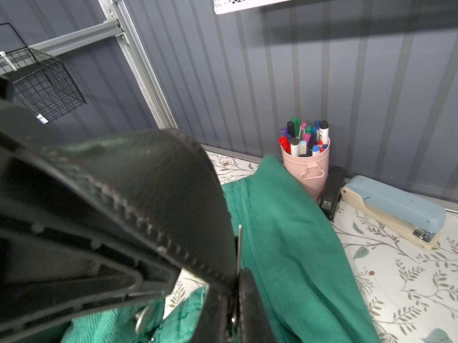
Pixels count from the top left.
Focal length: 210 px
What's the minimum gripper opening that fits around the blue stapler at pixel (396,209)?
(a) 6.6 centimeters
(b) 10.0 centimeters
(a) 6.6 centimeters
Quick one: depth of the blue stapler at pixel (396,209)?
(a) 34.5 centimeters
(b) 19.7 centimeters
(a) 34.5 centimeters
